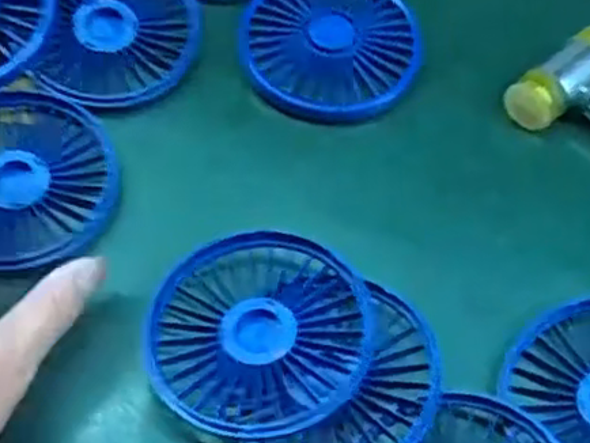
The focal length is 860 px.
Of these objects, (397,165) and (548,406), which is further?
(397,165)

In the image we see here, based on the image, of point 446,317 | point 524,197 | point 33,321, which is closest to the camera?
point 33,321

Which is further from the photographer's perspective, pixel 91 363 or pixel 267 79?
pixel 267 79

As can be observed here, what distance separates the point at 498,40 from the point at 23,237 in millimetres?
253

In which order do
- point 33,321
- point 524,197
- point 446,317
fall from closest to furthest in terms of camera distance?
point 33,321, point 446,317, point 524,197

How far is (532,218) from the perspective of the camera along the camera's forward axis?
0.392 m

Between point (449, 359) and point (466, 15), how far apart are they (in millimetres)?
193

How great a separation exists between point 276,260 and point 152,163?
0.080 metres

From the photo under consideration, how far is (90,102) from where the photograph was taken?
0.398 m

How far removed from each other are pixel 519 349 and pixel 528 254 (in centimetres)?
5.1

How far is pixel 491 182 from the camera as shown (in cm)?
39.9

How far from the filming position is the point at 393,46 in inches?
16.35

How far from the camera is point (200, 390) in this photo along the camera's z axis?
1.054 feet

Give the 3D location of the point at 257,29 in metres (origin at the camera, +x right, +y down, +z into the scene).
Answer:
(-0.018, -0.093, 0.416)

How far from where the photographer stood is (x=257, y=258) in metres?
0.355

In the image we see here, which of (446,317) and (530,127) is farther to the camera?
(530,127)

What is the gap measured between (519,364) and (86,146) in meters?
0.212

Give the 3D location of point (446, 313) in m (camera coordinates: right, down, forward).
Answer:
(0.064, 0.039, 0.361)

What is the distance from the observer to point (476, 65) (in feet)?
1.420

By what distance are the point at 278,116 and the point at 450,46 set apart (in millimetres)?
98

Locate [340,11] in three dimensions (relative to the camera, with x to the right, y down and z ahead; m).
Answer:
(0.022, -0.103, 0.424)

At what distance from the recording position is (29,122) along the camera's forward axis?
0.395 m

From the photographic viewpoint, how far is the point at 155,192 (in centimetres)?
38.3
